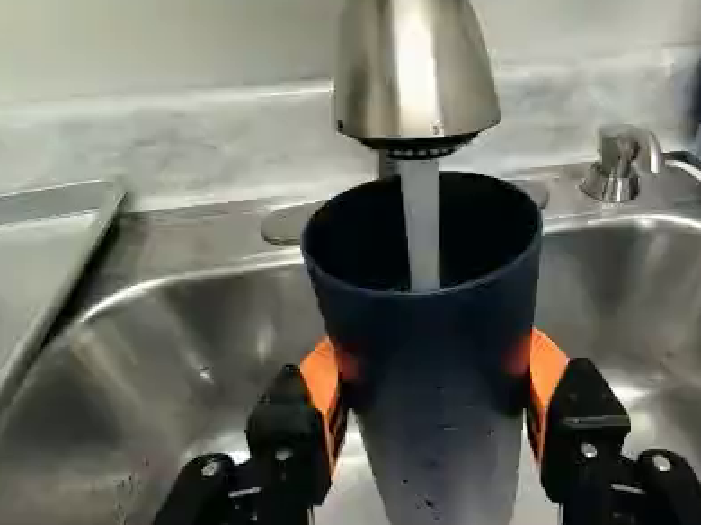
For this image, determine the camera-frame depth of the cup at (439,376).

111 mm

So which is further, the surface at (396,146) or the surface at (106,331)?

the surface at (106,331)

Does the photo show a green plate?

no

